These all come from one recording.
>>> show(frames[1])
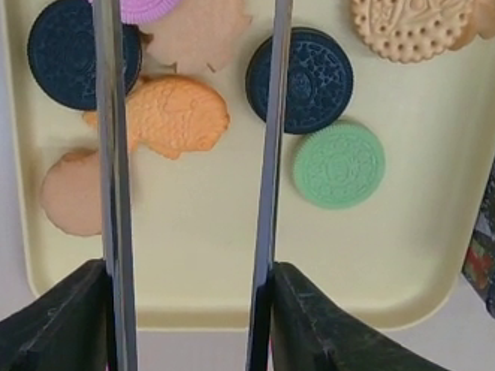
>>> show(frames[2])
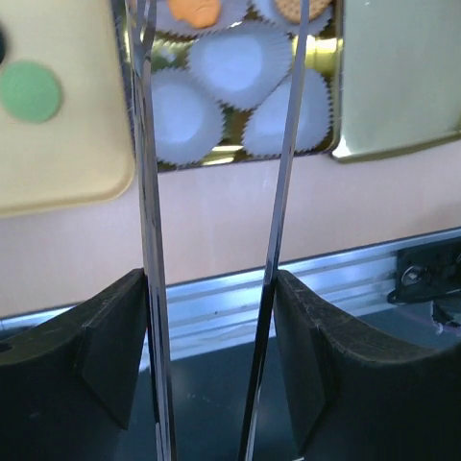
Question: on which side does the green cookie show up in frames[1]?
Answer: Right

